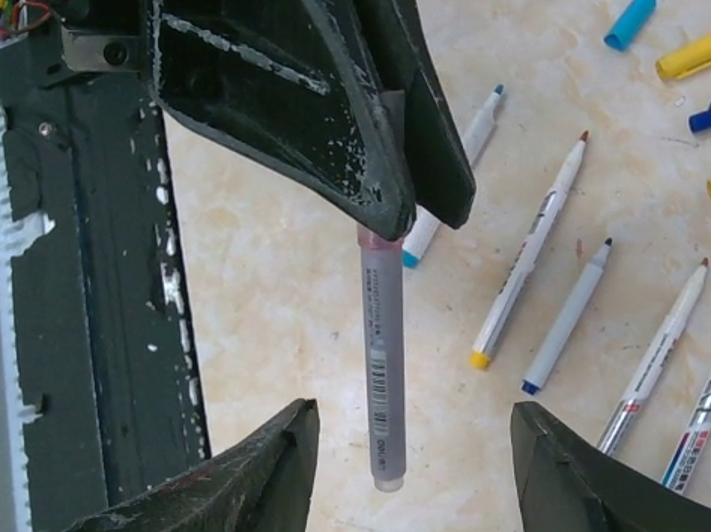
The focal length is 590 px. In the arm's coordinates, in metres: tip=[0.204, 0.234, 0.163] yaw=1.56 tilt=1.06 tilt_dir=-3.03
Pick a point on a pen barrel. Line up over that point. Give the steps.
Pen barrel: at (381, 256)
Where the gripper would land: (484, 426)
Gap right in the image: about -0.009 m
Gap up in the image: about 0.040 m
Image right, in the arm's axes = (cos(yaw), sin(yaw)) = (cos(1.56), sin(1.56)) = (0.011, 1.000)
Image up, in the arm's axes = (-sin(yaw), cos(yaw)) = (-1.000, 0.011)
Move = gap right * image right + gap up * image up = -0.009 * (0.011, 1.000) + 0.040 * (-1.000, 0.011) = (-0.040, -0.009) m
Goal = tip + move = (0.204, 0.234) + (-0.040, -0.009) = (0.164, 0.225) m
Length of the move = sqrt((-0.040)^2 + (-0.009)^2) = 0.041 m
Lined up before the move (within 0.02 m)? 0.041 >= 0.02, so no
